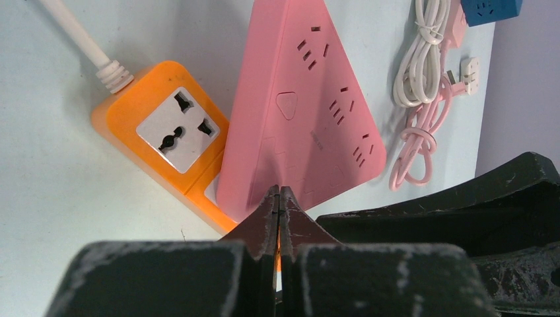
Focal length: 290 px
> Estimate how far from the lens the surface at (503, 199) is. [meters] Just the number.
0.130
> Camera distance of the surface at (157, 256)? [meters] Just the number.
0.033
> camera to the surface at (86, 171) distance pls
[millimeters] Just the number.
147
